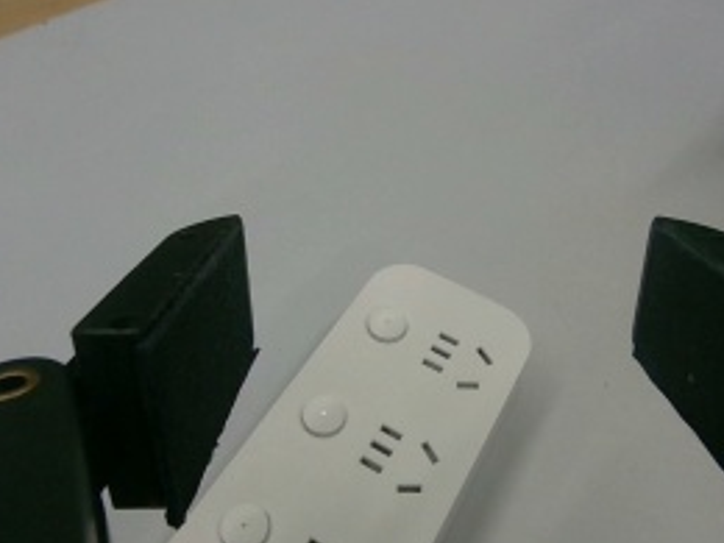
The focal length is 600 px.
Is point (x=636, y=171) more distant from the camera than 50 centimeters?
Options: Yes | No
No
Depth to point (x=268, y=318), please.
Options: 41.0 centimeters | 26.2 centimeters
26.2 centimeters
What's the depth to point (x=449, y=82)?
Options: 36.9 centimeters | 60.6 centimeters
36.9 centimeters
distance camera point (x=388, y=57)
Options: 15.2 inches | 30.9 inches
15.2 inches
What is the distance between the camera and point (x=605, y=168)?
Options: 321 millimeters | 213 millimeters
321 millimeters
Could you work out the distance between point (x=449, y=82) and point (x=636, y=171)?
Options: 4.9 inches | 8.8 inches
4.9 inches
